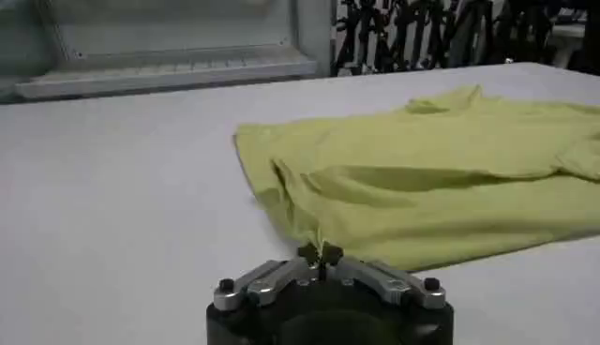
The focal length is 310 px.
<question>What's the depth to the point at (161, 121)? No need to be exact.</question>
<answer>18 inches</answer>
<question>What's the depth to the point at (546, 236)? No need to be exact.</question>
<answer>9 inches</answer>
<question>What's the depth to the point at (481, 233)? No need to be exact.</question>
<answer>9 inches</answer>
